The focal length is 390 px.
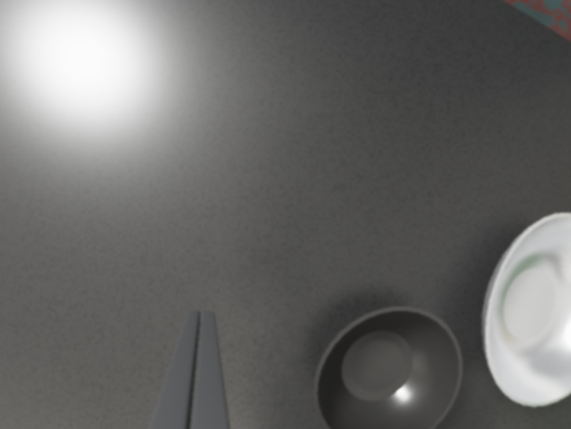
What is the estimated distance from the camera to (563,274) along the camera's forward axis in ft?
1.031

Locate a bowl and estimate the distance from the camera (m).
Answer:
(387,378), 0.306 m

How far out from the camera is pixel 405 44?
0.324 metres

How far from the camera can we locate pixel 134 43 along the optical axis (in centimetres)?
31.3

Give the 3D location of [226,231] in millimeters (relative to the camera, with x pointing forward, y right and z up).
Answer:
(309, -47, -14)

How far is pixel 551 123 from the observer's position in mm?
328

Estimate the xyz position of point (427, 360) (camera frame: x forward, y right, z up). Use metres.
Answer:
(0.299, 0.121, -0.119)

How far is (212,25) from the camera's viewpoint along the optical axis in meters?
0.317

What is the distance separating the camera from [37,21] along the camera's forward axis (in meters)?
0.310

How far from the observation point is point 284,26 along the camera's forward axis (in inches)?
12.57

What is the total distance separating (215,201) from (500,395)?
1.061 ft

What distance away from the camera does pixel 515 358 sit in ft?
1.004
